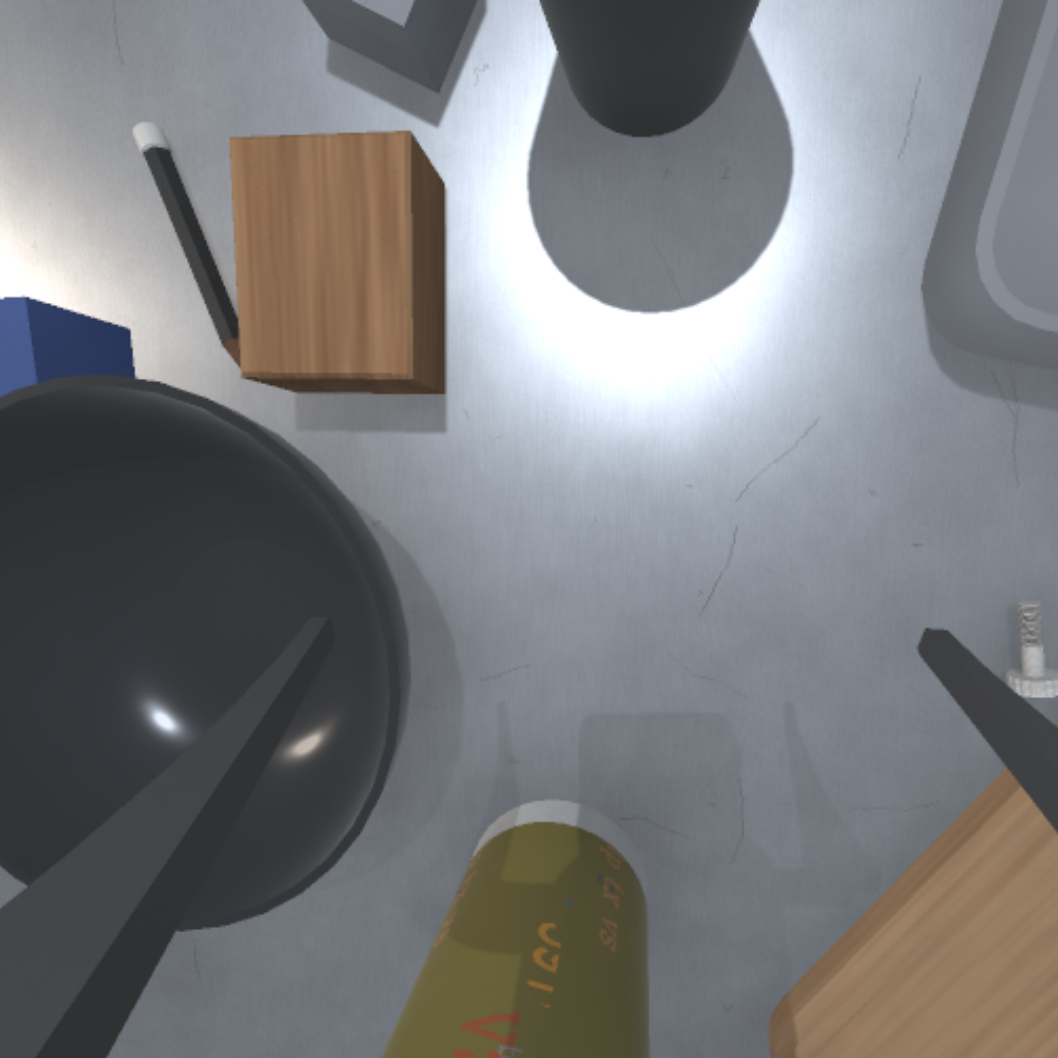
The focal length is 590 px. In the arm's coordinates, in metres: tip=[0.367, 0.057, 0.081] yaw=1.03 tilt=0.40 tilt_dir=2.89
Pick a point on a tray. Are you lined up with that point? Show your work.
Tray: pixel (1031, 978)
Where the gripper would land: (635, 552)
Offset right in the image ≈ 0.145 m
Offset up in the image ≈ -0.146 m
Image right, in the arm's axes = (cos(yaw), sin(yaw)) = (cos(1.03), sin(1.03)) = (0.515, 0.857)
Image up, in the arm's axes = (-sin(yaw), cos(yaw)) = (-0.857, 0.515)
Move = offset right × image right + offset up × image up = 0.145 × (0.515, 0.857) + (-0.146) × (-0.857, 0.515) = (0.200, 0.049) m
Goal = tip + move = (0.367, 0.057) + (0.200, 0.049) = (0.567, 0.106) m
Distance to move = √(0.200² + 0.049²) = 0.206 m
Lined up (within 0.02 m)? 0.206 ≥ 0.02, so no
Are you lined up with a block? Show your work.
Block: pixel (340, 262)
Where the gripper would land: (635, 552)
Offset right in the image ≈ -0.089 m
Offset up in the image ≈ 0.086 m
Image right, in the arm's axes = (cos(yaw), sin(yaw)) = (cos(1.03), sin(1.03)) = (0.515, 0.857)
Image up, in the arm's axes = (-sin(yaw), cos(yaw)) = (-0.857, 0.515)
Move = offset right × image right + offset up × image up = -0.089 × (0.515, 0.857) + 0.086 × (-0.857, 0.515) = (-0.120, -0.032) m
Goal = tip + move = (0.367, 0.057) + (-0.120, -0.032) = (0.247, 0.025) m
Distance to move = √((-0.120)² + (-0.032)²) = 0.124 m
Lined up (within 0.02 m)? 0.124 ≥ 0.02, so no
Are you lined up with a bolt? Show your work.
Bolt: pixel (1031, 658)
Where the gripper would land: (635, 552)
Offset right in the image ≈ 0.126 m
Offset up in the image ≈ -0.028 m
Image right, in the arm's axes = (cos(yaw), sin(yaw)) = (cos(1.03), sin(1.03)) = (0.515, 0.857)
Image up, in the arm's axes = (-sin(yaw), cos(yaw)) = (-0.857, 0.515)
Move = offset right × image right + offset up × image up = 0.126 × (0.515, 0.857) + (-0.028) × (-0.857, 0.515) = (0.089, 0.094) m
Goal = tip + move = (0.367, 0.057) + (0.089, 0.094) = (0.456, 0.151) m
Distance to move = √(0.089² + 0.094²) = 0.129 m
Lined up (within 0.02 m)? 0.129 ≥ 0.02, so no
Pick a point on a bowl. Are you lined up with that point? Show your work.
Bowl: pixel (133, 629)
Where the gripper would land: (635, 552)
Offset right in the image ≈ -0.189 m
Offset up in the image ≈ -0.035 m
Image right, in the arm's axes = (cos(yaw), sin(yaw)) = (cos(1.03), sin(1.03)) = (0.515, 0.857)
Image up, in the arm's axes = (-sin(yaw), cos(yaw)) = (-0.857, 0.515)
Move = offset right × image right + offset up × image up = -0.189 × (0.515, 0.857) + (-0.035) × (-0.857, 0.515) = (-0.067, -0.180) m
Goal = tip + move = (0.367, 0.057) + (-0.067, -0.180) = (0.300, -0.123) m
Distance to move = √((-0.067)² + (-0.180)²) = 0.192 m
Lined up (within 0.02 m)? 0.192 ≥ 0.02, so no
